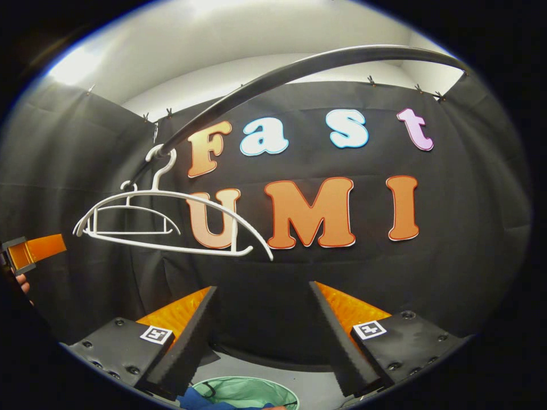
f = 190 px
What's the depth to the spot at pixel [289, 267] in mm?
Answer: 738 millimeters
Is the spot at pixel [323, 269] less than 500 millimeters away from where the picture was taken? Reply YES or NO.
Answer: NO
Q: distance between the spot at pixel [323, 269] and the spot at pixel [186, 129] in mm?
Answer: 732 millimeters
Judging from the image, how far is the spot at pixel [278, 94] from the spot at pixel [362, 271] in mm?
Answer: 1061 millimeters
Need the farther of the spot at pixel [186, 129] and the spot at pixel [362, 271] from the camera.
Answer: The spot at pixel [362, 271]
How far away does the spot at pixel [264, 318] sit from the point where this was shot in mm?
Answer: 738 millimeters
How far apart, point to point, are the spot at pixel [141, 283] and the spot at pixel [264, 318] in mm?
Answer: 681 millimeters
